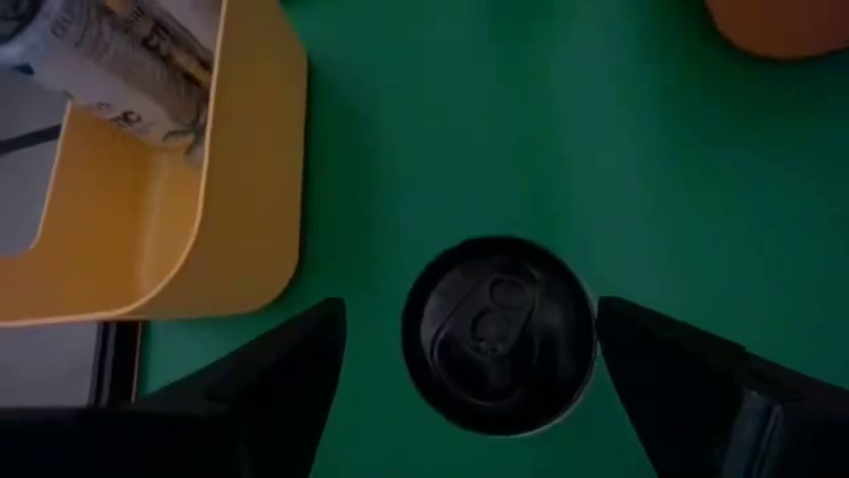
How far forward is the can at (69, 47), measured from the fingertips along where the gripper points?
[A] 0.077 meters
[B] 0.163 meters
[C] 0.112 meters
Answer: [B]
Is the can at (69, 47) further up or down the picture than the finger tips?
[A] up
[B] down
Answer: [A]
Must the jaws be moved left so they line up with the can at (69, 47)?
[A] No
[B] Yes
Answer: [B]
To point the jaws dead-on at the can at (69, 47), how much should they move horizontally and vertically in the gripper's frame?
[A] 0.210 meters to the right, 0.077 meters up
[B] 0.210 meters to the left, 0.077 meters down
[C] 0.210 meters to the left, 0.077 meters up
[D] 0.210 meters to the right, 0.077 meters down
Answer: [C]
